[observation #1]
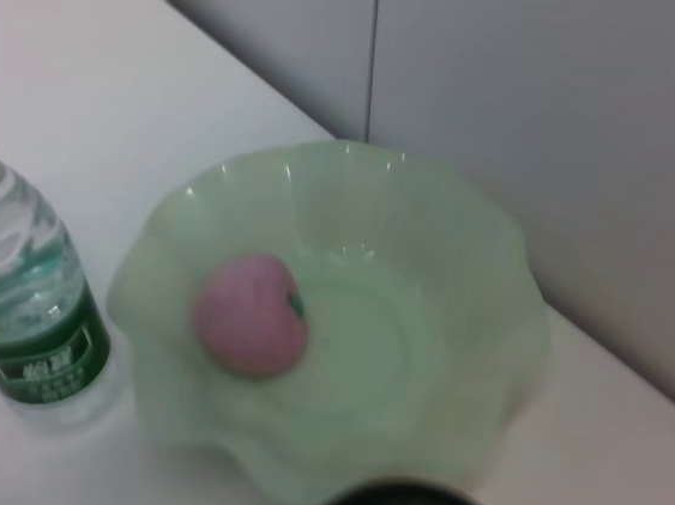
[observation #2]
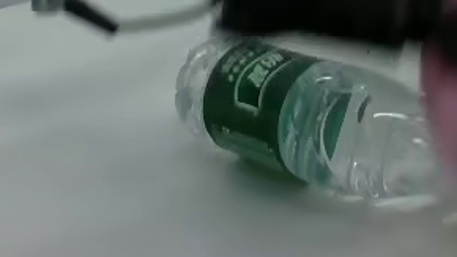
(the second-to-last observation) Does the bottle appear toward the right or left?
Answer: left
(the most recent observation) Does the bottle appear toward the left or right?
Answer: right
